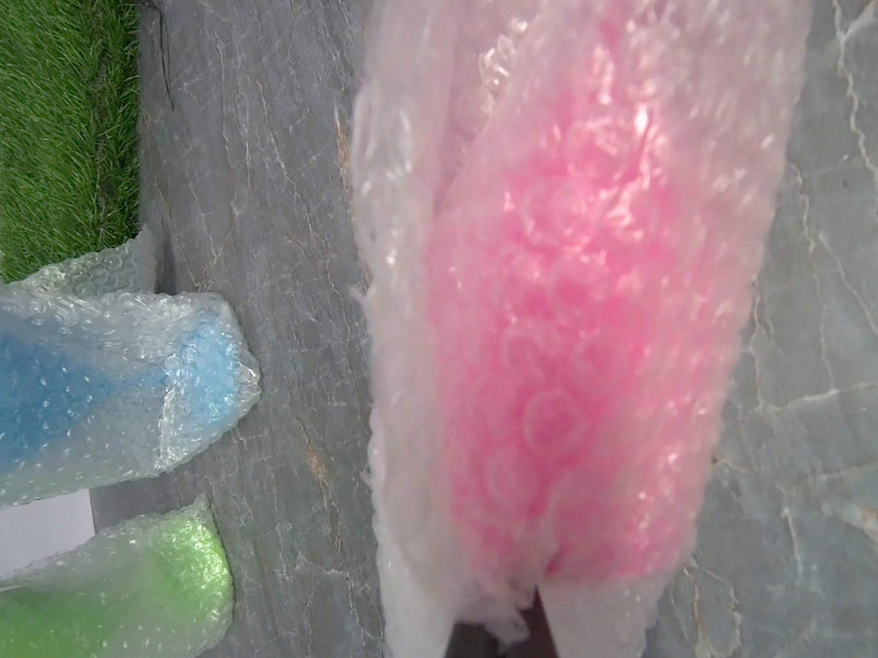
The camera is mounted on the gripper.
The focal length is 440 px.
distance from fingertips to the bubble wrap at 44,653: 27.6 cm.
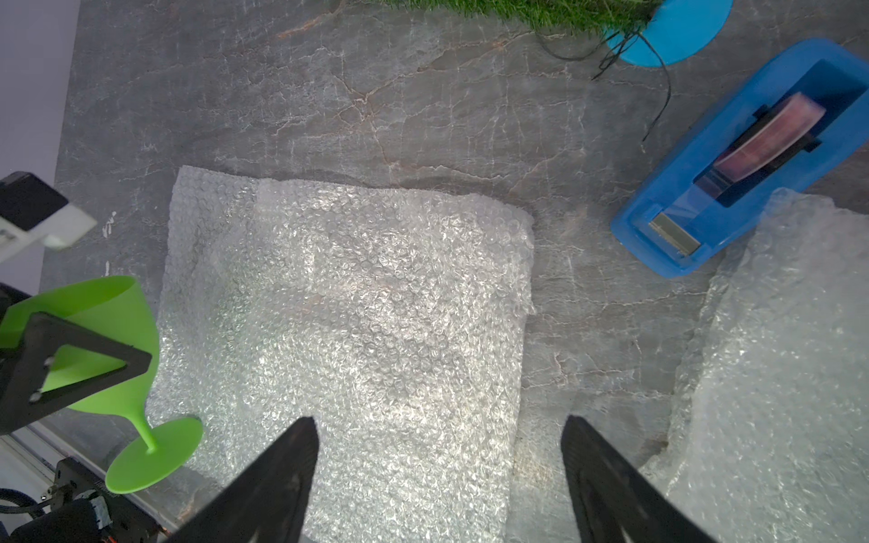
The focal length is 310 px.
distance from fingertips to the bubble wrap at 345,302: 20.4 cm.
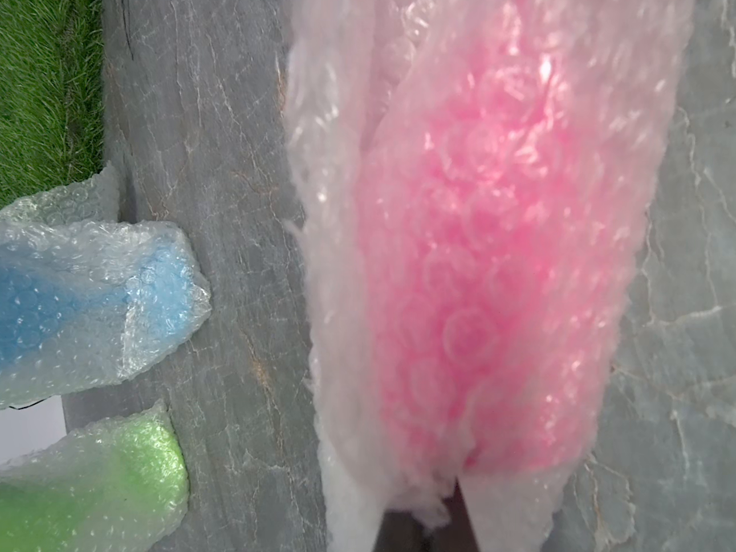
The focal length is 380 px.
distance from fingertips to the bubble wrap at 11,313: 25.8 cm.
